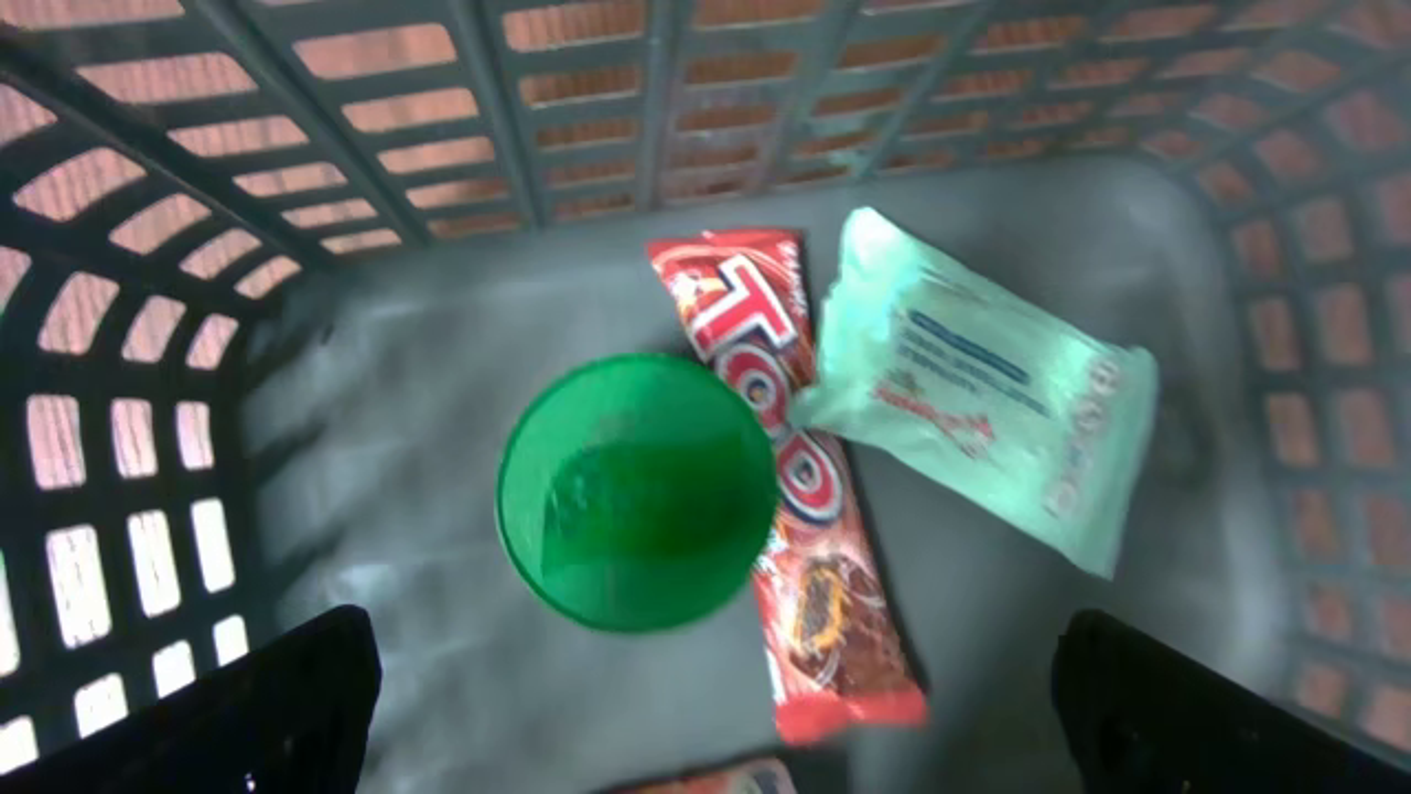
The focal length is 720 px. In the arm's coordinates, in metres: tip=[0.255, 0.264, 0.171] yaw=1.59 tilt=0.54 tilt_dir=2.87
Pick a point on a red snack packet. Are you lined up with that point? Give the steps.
Red snack packet: pixel (841, 676)
Where the gripper would land: (656, 564)
Offset right in the image ≈ 0.070 m
Offset up in the image ≈ -0.051 m
Image right, in the arm's axes = (cos(yaw), sin(yaw)) = (cos(1.59), sin(1.59)) = (-0.019, 1.000)
Image up, in the arm's axes = (-sin(yaw), cos(yaw)) = (-1.000, -0.019)
Move = offset right · image right + offset up · image up = 0.070 · (-0.019, 1.000) + (-0.051) · (-1.000, -0.019) = (0.050, 0.071) m
Goal = tip + move = (0.255, 0.264) + (0.050, 0.071) = (0.305, 0.335) m
Length of the move = √(0.050² + 0.071²) = 0.087 m
Lined up (within 0.02 m)? 0.087 ≥ 0.02, so no
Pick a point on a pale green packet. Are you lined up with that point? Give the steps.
Pale green packet: pixel (966, 384)
Where the gripper would land: (656, 564)
Offset right in the image ≈ 0.107 m
Offset up in the image ≈ 0.047 m
Image right, in the arm's axes = (cos(yaw), sin(yaw)) = (cos(1.59), sin(1.59)) = (-0.019, 1.000)
Image up, in the arm's axes = (-sin(yaw), cos(yaw)) = (-1.000, -0.019)
Move = offset right · image right + offset up · image up = 0.107 · (-0.019, 1.000) + 0.047 · (-1.000, -0.019) = (-0.049, 0.106) m
Goal = tip + move = (0.255, 0.264) + (-0.049, 0.106) = (0.206, 0.370) m
Length of the move = √((-0.049)² + 0.106²) = 0.117 m
Lined up (within 0.02 m)? 0.117 ≥ 0.02, so no
